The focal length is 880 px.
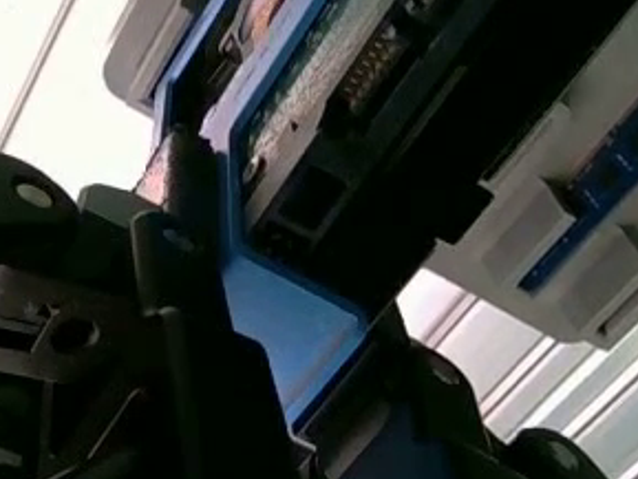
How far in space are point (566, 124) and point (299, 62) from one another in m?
0.182

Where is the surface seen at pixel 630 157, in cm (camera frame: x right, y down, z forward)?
(9.7, -2.5, 29.3)

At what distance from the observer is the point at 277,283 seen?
0.417 feet

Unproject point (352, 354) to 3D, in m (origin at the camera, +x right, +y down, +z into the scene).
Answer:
(0.005, 0.018, 0.134)

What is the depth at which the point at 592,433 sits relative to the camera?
0.379 meters

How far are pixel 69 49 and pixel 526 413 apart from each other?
23.3 centimetres

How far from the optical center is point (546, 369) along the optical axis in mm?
361

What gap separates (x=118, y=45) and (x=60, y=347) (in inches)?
7.41

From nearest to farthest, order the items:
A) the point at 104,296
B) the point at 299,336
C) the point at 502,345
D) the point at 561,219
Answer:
the point at 104,296, the point at 299,336, the point at 561,219, the point at 502,345

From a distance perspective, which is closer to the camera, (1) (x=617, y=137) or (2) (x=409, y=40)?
(2) (x=409, y=40)

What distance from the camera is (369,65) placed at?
11.9cm

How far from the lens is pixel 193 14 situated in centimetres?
26.6

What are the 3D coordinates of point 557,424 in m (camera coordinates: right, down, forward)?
(0.098, 0.078, 0.375)

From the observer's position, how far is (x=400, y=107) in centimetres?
12.0

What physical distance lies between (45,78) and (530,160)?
0.164 meters

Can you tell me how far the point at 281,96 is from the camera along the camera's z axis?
14.2 cm

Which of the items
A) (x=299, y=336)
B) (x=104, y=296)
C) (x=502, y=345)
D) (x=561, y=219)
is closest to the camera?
(x=104, y=296)

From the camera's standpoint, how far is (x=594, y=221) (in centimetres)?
29.3

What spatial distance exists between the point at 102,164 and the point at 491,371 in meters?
0.174

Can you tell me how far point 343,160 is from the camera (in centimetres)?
12.3

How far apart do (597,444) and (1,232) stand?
1.099 feet

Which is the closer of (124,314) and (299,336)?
(124,314)

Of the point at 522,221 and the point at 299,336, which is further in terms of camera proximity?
the point at 522,221
